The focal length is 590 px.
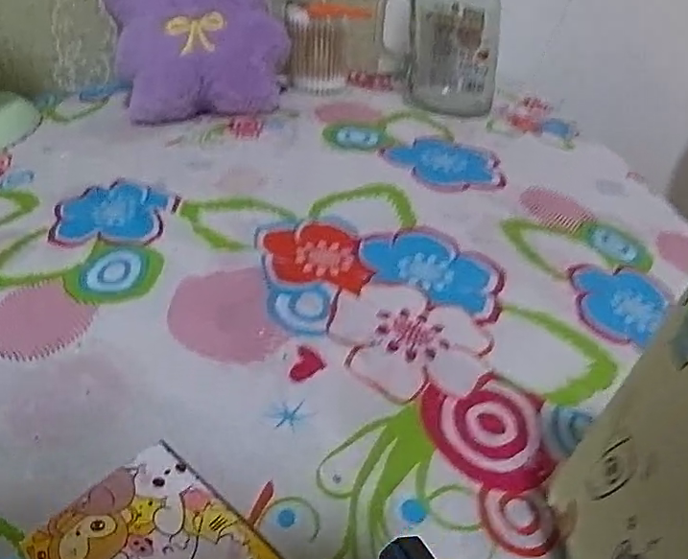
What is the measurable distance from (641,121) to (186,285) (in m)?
0.655

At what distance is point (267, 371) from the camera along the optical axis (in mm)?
216

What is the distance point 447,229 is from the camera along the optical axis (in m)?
0.316

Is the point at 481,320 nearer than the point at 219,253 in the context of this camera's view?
Yes

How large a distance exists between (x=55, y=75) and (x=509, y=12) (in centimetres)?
47.3

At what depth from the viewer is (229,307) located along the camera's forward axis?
24.5 cm

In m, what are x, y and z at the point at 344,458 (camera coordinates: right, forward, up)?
(0.001, 0.185, -0.057)

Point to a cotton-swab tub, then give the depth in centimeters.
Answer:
[318,51], 49.3 centimeters

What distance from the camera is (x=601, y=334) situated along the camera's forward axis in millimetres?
256

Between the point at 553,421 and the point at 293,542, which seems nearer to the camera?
the point at 293,542

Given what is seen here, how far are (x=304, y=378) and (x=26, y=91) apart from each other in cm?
48.6

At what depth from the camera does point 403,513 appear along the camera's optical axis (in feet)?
0.559

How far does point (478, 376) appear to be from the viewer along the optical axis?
223 mm

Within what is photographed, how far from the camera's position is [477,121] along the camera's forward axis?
0.481 m

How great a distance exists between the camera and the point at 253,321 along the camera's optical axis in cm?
23.8

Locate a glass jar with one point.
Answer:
(452, 33)

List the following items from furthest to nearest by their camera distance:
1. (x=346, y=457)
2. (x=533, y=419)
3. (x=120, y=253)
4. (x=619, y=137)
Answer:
1. (x=619, y=137)
2. (x=120, y=253)
3. (x=533, y=419)
4. (x=346, y=457)

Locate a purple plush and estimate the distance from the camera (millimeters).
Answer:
(192, 12), 411 millimeters

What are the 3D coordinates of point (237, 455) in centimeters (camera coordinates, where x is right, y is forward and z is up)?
(-3.3, 18.2, -5.7)

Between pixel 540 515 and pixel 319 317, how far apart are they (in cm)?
11.7
